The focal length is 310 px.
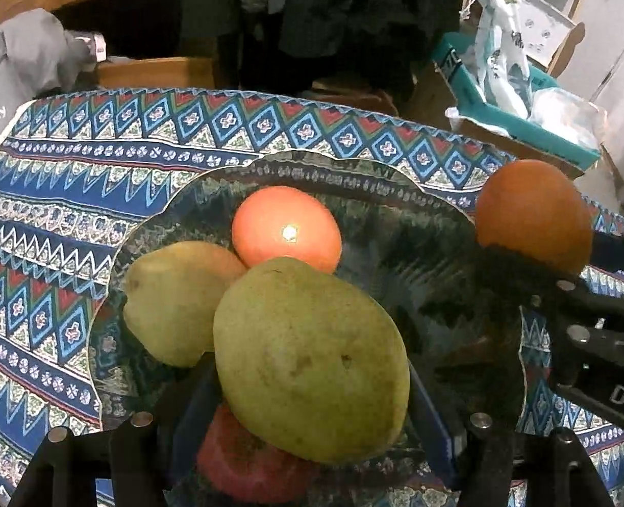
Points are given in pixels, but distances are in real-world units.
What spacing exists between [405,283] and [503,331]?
75 millimetres

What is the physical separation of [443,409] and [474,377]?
0.110 m

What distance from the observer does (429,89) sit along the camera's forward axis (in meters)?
0.501

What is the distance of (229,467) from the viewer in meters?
0.105

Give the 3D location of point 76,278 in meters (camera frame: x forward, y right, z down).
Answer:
(0.193, -0.183, 0.016)

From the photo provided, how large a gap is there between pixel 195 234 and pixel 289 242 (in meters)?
0.060

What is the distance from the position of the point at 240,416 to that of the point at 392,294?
145 mm

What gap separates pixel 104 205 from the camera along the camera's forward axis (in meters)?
0.220

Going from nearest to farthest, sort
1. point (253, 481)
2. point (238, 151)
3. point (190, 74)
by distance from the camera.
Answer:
point (253, 481) → point (238, 151) → point (190, 74)

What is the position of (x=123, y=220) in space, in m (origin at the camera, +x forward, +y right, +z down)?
(0.219, -0.151, -0.029)

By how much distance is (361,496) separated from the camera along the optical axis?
14.3cm

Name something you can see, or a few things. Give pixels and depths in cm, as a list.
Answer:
- plate [460,257]: 18.4 cm

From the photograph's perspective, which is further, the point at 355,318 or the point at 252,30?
the point at 252,30

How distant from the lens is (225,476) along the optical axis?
0.104 m

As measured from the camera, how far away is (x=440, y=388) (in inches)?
3.23

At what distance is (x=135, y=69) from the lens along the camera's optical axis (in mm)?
568

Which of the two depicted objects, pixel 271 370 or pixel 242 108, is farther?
pixel 242 108

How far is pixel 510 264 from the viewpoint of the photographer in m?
0.104
